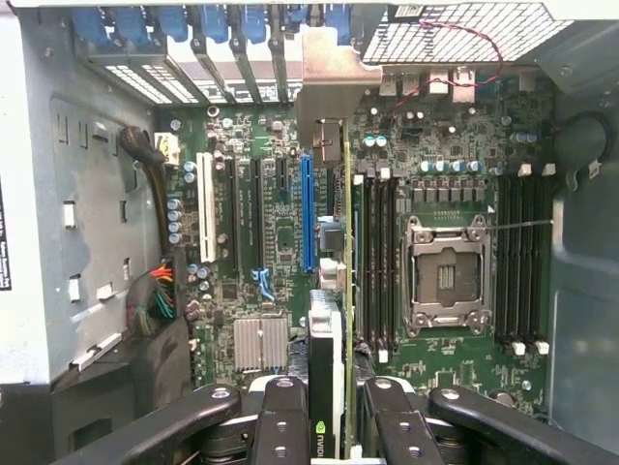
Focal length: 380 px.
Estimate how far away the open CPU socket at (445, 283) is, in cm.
32.2
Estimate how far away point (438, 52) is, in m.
0.255
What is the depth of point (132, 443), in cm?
7.7
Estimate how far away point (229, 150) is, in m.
0.309
